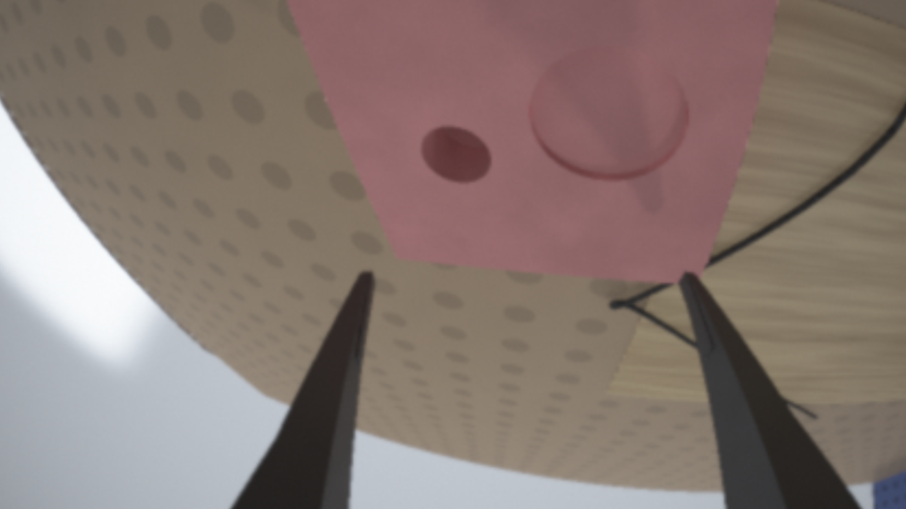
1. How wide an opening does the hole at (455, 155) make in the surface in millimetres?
24
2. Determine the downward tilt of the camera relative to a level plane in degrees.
35
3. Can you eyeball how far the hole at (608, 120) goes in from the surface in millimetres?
4
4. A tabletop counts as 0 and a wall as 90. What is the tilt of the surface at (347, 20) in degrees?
0
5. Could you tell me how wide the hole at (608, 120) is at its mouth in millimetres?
46
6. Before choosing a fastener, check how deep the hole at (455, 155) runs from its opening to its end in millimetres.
21
